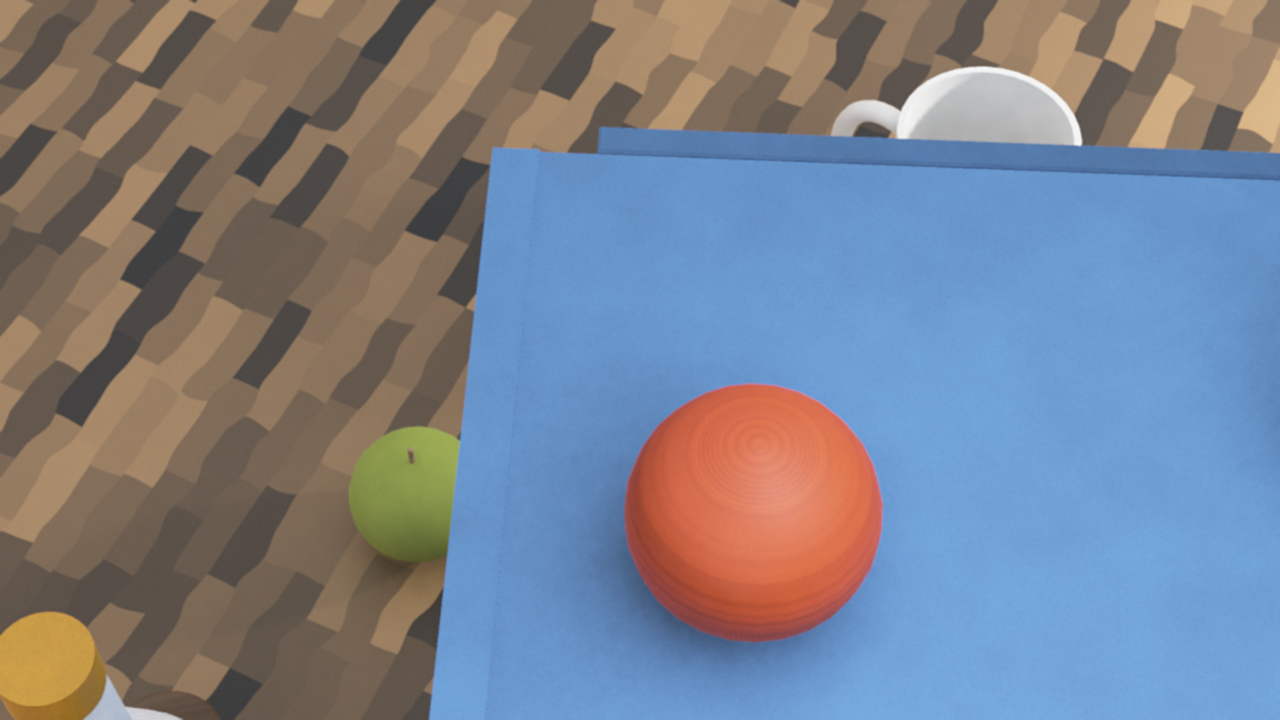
Tell me which of the ball at (753, 513) and the spot at pixel (625, 44) is more distant from the lens.
A: the spot at pixel (625, 44)
B: the ball at (753, 513)

A

Given 2000 mm, is the spot at pixel (456, 302) nearer the camera than that?
A: No
B: Yes

B

Find the distance between the spot at pixel (1044, 17) and the camera.
A: 1170 mm
B: 744 mm

A

which is deeper the spot at pixel (847, 315) or the spot at pixel (170, 708)
A: the spot at pixel (847, 315)
B: the spot at pixel (170, 708)

B

Need depth of the spot at pixel (983, 92) from the camera.
A: 482 mm
B: 2124 mm
C: 1011 mm

C

Depth of the spot at pixel (575, 142) from the viewer?
A: 643 mm
B: 1119 mm

B

What is the distance between the ball at (753, 513) and the spot at pixel (575, 142), measured point to point?
A: 1299 mm
B: 692 mm

B

Give the 3D distance separating the spot at pixel (983, 92) and the spot at pixel (625, 44).
A: 228 mm
B: 120 mm

A

